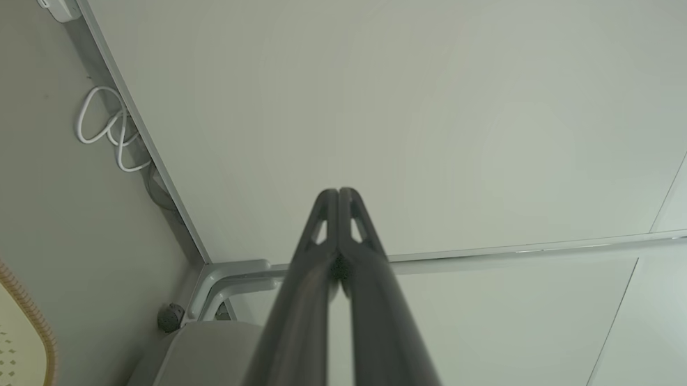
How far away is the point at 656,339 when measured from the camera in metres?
1.053

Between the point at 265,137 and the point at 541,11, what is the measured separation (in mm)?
579

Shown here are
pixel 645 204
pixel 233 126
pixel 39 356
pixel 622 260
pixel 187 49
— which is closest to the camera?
pixel 39 356

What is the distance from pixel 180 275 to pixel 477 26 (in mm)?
941

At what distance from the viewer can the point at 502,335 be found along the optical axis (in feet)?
3.602

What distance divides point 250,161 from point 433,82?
1.403 ft

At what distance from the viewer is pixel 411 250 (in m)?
0.917

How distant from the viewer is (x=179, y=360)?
657 millimetres

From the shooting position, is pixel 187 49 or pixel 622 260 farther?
pixel 622 260

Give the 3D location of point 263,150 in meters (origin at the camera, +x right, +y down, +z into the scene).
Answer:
(-0.176, -0.094, 0.748)

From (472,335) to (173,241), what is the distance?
95.3 cm

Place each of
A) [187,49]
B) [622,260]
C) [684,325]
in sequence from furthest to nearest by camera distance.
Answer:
[684,325], [622,260], [187,49]

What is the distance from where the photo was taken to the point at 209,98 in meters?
0.681

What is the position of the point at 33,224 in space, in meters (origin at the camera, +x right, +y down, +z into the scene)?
(-0.502, 0.051, 0.538)

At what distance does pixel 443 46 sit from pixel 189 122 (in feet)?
1.759

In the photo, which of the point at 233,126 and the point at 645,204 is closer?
the point at 233,126

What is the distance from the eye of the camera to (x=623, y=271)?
0.914 meters

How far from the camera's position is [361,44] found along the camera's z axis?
61.3 centimetres

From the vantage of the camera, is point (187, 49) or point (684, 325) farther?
point (684, 325)

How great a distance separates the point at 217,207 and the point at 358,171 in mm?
366

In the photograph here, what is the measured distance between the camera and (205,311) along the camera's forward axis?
3.074ft

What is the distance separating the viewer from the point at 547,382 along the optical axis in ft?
4.092

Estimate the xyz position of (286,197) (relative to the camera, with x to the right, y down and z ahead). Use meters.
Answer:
(-0.138, 0.012, 0.824)
